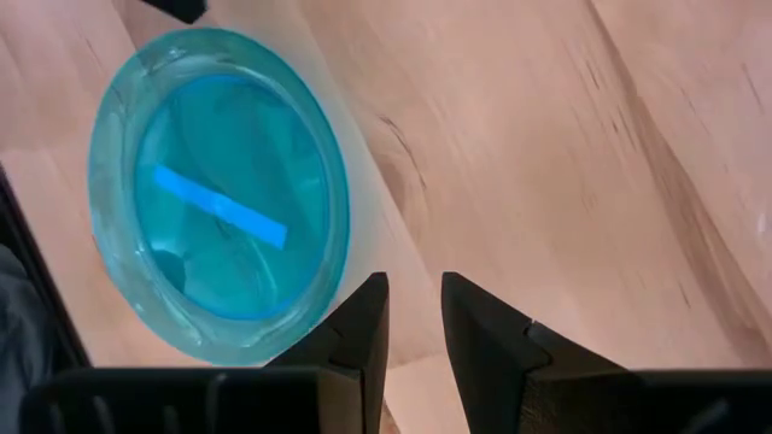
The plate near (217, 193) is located 12 centimeters from the end effector's fingertips.
